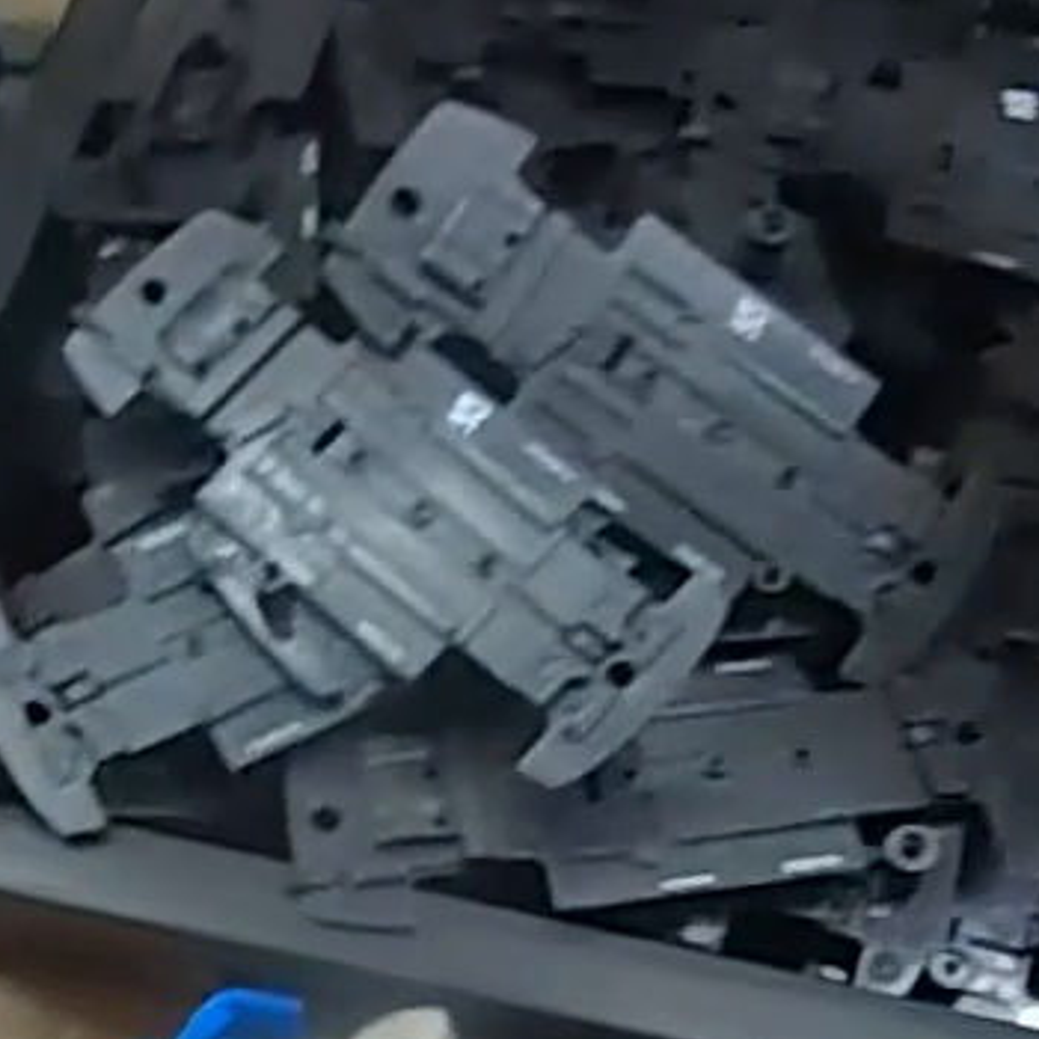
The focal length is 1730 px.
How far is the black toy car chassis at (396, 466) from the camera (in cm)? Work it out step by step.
Opposite edges: (79, 321), (629, 740)
Actual size ≈ 12.3 cm
Size in pixels = √((629 - 79)² + (740 - 321)²) = 691 px
Distance = focal length · actual size / size in pixels = 1730 · 12.3 / 691 = 30.8 cm
